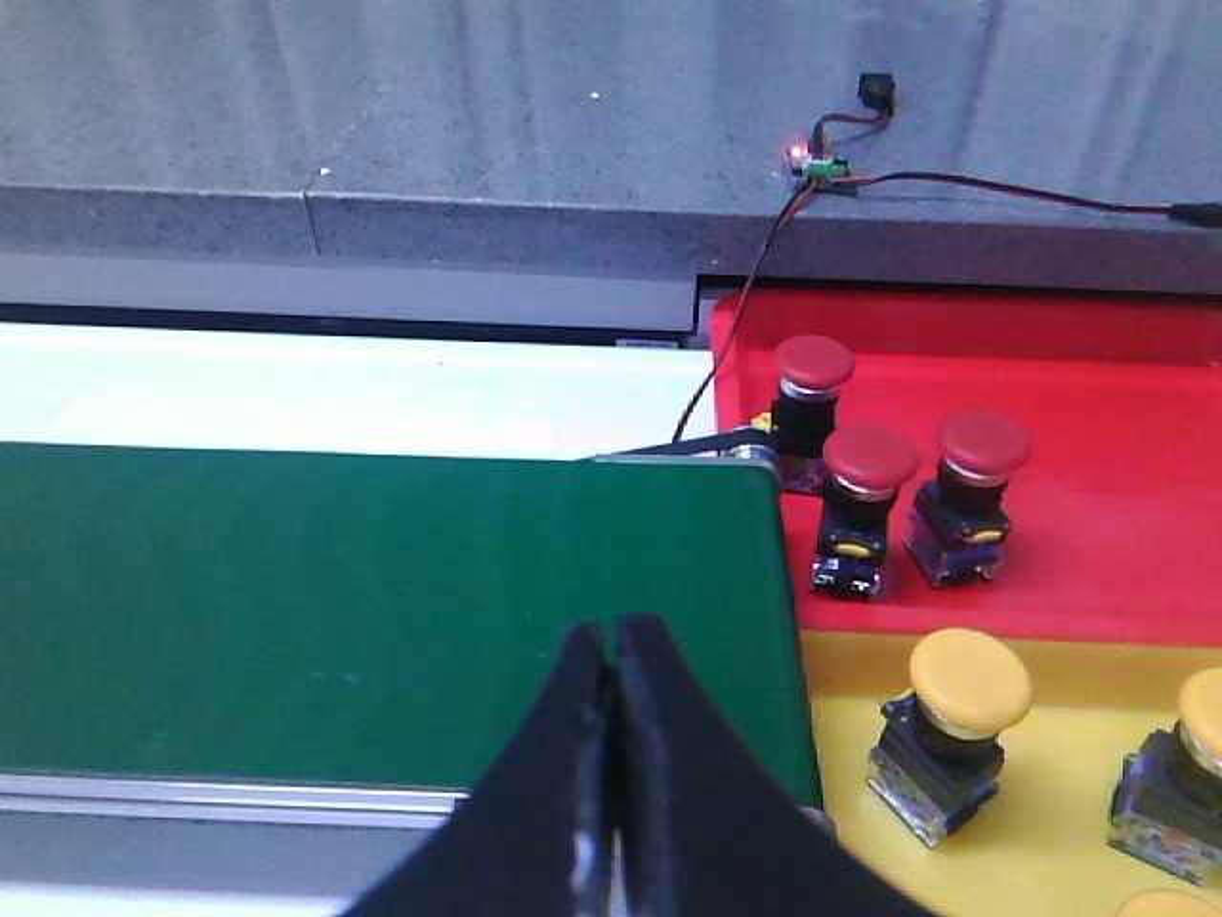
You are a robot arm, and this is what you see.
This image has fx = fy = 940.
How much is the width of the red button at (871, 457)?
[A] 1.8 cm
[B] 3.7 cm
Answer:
[B]
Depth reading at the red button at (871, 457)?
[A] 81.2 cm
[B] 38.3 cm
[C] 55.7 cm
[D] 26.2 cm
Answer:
[B]
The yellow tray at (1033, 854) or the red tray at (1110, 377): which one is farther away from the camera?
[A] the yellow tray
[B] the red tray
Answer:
[B]
